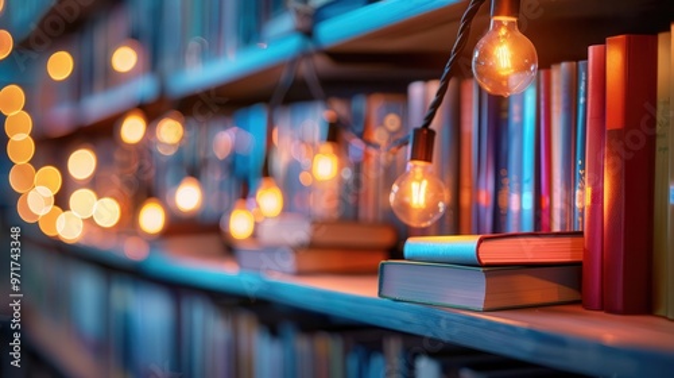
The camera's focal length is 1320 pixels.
To grasp the light bulb at (419, 185), the gripper must open about 1.8 inches.
Setting the light bulb at (419, 185) against the hardcover book at (628, 173), the bigger one is the hardcover book.
A straight line from the hardcover book at (628, 173) to the light bulb at (419, 185) would be 7.9 inches long.
Looking through the camera, the stack of books at (487, 270) is about 42.2 inches away.
